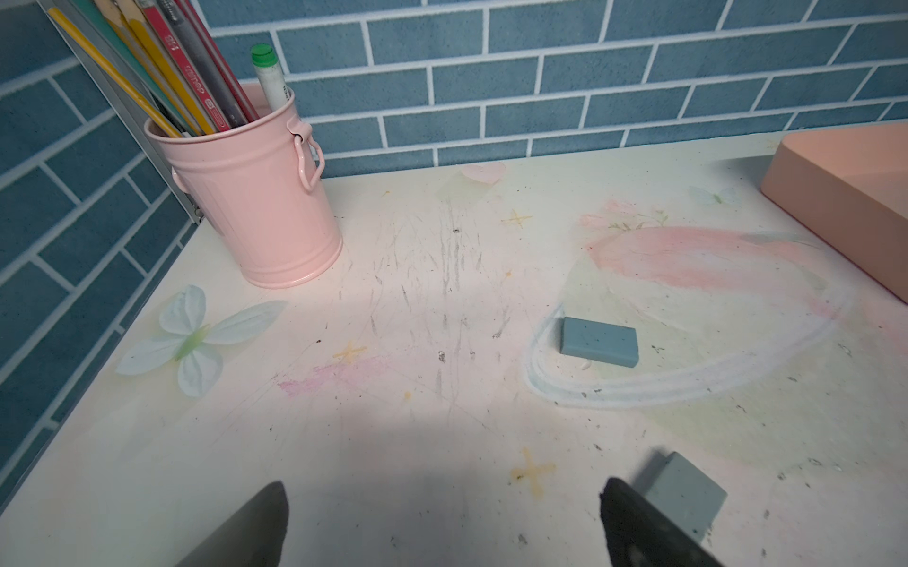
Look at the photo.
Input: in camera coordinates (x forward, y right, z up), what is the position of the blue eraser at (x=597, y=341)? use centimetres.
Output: [21.1, 10.2, -2.3]
